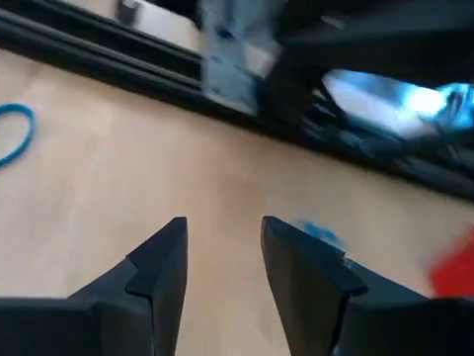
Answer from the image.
[INFO] Own-frame vertical TCP shift toward the red basket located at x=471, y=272: Down
[INFO] fingertip approach distance the red basket: 15.6 cm
[INFO] the red basket side-to-side offset from the jaws: Right 25.0 cm
